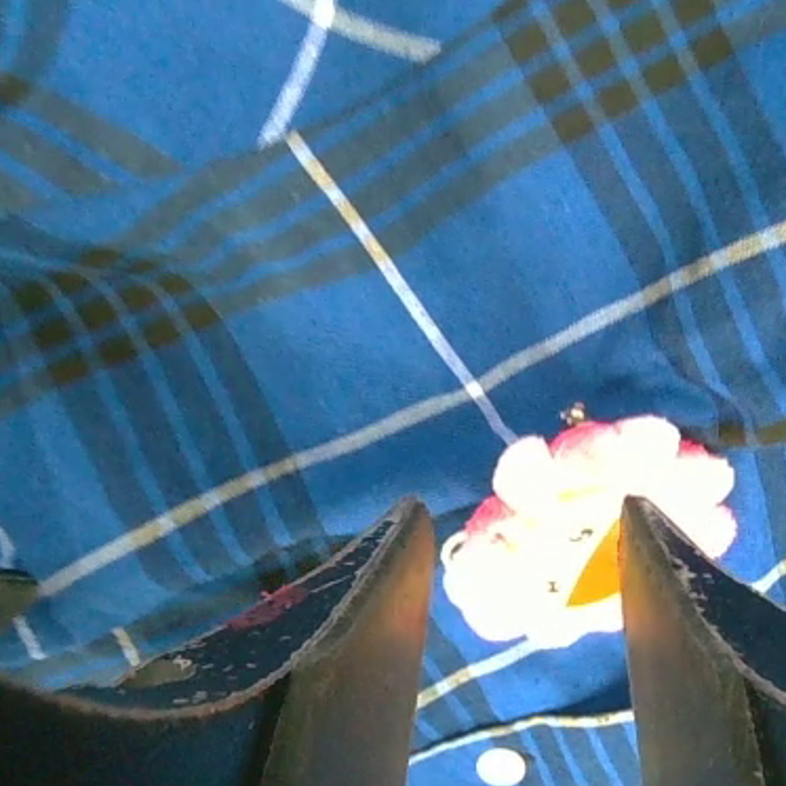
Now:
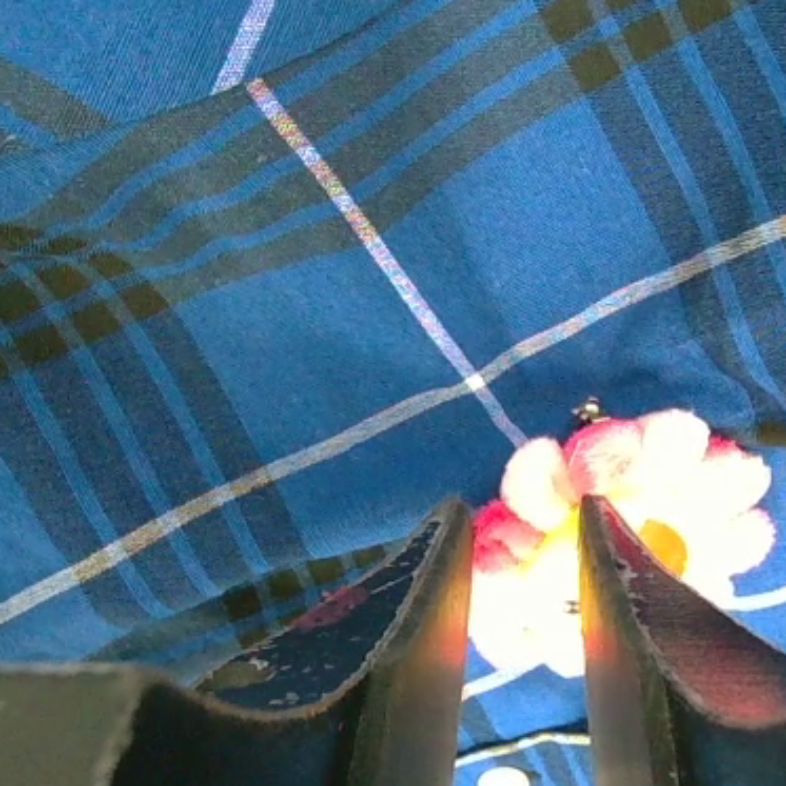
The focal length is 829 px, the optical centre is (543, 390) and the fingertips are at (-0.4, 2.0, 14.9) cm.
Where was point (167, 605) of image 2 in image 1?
[206, 571]
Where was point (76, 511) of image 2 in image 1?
[137, 487]
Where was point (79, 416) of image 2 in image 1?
[143, 409]
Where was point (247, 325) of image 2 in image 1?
[283, 336]
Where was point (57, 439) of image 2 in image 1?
[125, 428]
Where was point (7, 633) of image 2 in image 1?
[75, 591]
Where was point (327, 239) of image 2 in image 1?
[349, 264]
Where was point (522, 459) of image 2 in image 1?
[512, 455]
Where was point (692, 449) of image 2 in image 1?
[665, 450]
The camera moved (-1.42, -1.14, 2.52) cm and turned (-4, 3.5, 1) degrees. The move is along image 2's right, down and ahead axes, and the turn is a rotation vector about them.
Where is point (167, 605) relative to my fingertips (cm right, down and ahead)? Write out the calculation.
In image 1: (206, 571)
Lens distortion: small
Corrected for the turn = (206, 571) rotated by (4, -3.5, -1) degrees = (153, 522)
Shift in y = 522 − 605 = -83 px
Pixels from centre = 522 − 390 = 132 px
Depth = (focal length × move down − pixels from centre × move ahead) ÷ shift = (829 × (-1.14) − 132 × 2.52) ÷ (-83) = (-945.06 − 332.64) ÷ (-83) = -1277.7 ÷ (-83) = 15.4 cm
Right of the camera = (x − centre x) × depth ÷ focal length = (167 − 543) × 15.4 ÷ 829 = -7.0 cm
Down from the camera = (y − centre y) × depth ÷ focal length = (605 − 390) × 15.4 ÷ 829 = 4.0 cm
From the fingertips = (right, down, depth) − fingertips = (-7.0, 4.0, 15.4) − (-0.4, 2.0, 14.9) = (-6.6, 2.0, 0.5) cm
Would closing now pinch that exact spot? no
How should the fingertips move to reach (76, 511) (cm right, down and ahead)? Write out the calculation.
In image 1: (137, 487)
Lens distortion: small
Corrected for the turn = (137, 487) rotated by (4, -3.5, -1) degrees = (76, 439)
Shift in y = 439 − 511 = -72 px
Pixels from centre = 439 − 390 = 49 px
Depth = (focal length × move down − pixels from centre × move ahead) ÷ shift = (829 × (-1.14) − 49 × 2.52) ÷ (-72) = (-945.06 − 123.48) ÷ (-72) = -1068.54 ÷ (-72) = 14.8 cm
Right of the camera = (x − centre x) × depth ÷ focal length = (76 − 543) × 14.8 ÷ 829 = -8.3 cm
Down from the camera = (y − centre y) × depth ÷ focal length = (511 − 390) × 14.8 ÷ 829 = 2.2 cm
From the fingertips = (right, down, depth) − fingertips = (-8.3, 2.2, 14.8) − (-0.4, 2.0, 14.9) = (-7.9, 0.2, -0.1) cm
Would closing now pinch that exact spot? no
